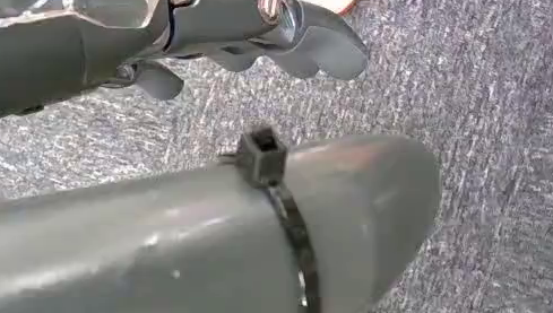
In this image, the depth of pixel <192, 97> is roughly 78.5 centimeters.
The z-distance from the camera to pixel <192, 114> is 78.0 centimeters.
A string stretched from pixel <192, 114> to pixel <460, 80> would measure 38.9 centimeters.
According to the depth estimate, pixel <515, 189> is 59.2 centimeters from the camera.
